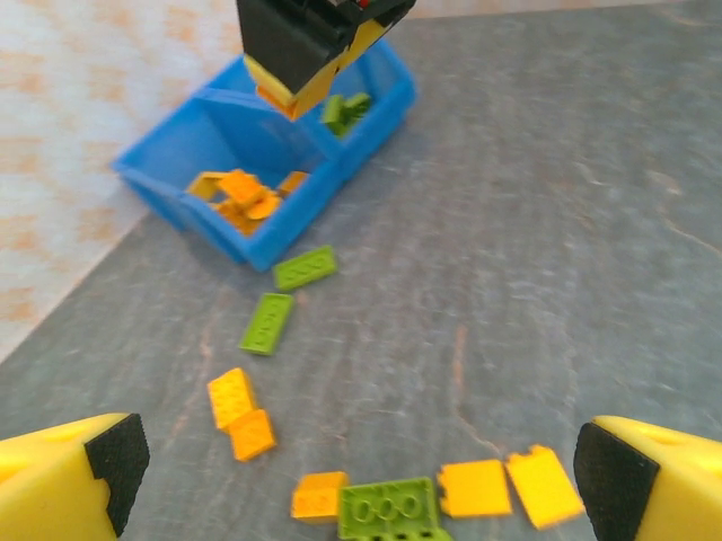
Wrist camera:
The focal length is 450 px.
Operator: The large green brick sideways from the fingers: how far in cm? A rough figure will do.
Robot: right: 2 centimeters
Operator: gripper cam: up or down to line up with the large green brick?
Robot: down
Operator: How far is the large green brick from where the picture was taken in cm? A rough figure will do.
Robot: roughly 29 centimeters
